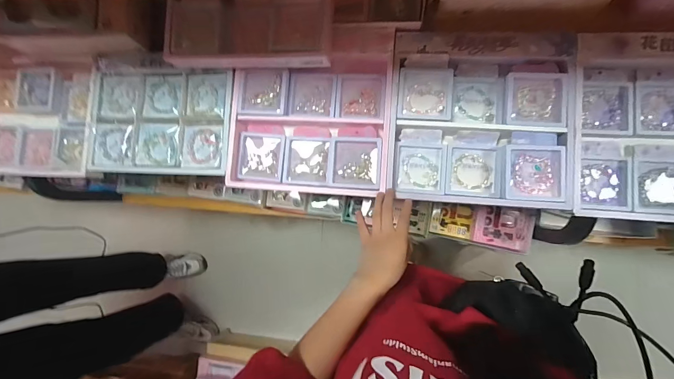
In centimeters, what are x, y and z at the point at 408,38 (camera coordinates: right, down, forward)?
(12.4, -26.2, 53.7)

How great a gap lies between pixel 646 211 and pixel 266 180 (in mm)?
632

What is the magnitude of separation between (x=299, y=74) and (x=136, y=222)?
0.986 meters

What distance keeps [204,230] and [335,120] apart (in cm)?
99.0

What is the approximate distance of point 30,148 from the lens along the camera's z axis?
66.3 cm

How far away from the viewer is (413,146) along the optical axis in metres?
0.555

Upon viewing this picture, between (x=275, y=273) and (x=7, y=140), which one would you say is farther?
(x=275, y=273)

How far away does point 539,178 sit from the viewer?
0.509 m

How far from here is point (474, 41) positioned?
0.526 meters

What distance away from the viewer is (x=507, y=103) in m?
0.519

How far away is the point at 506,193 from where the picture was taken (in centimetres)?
51.6

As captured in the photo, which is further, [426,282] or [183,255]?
[183,255]

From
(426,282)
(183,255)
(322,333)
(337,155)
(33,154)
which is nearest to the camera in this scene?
(322,333)

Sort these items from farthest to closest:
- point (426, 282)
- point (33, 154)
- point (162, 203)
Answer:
point (162, 203)
point (33, 154)
point (426, 282)

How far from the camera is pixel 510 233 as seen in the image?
0.719 metres

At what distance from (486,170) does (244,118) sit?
44.6cm

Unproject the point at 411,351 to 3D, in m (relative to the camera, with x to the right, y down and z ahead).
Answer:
(0.071, 0.155, 0.301)

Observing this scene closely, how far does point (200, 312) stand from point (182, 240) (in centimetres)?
31.0

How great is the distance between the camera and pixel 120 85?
61.7cm

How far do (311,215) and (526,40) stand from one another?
2.028 feet

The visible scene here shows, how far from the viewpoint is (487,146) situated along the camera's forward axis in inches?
21.11

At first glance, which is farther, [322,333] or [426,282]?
[426,282]

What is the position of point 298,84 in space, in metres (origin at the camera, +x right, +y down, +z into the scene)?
(-0.074, -0.201, 0.596)
